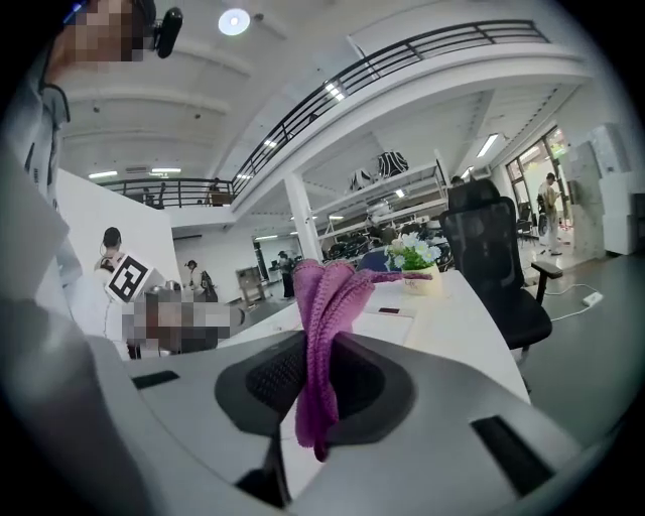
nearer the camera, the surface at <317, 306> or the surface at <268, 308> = the surface at <317, 306>
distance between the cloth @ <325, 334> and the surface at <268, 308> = 390.1 cm
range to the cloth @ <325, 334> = 8.9 cm
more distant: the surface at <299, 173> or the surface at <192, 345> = the surface at <299, 173>
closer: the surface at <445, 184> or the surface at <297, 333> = the surface at <297, 333>
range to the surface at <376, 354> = 6.7 cm
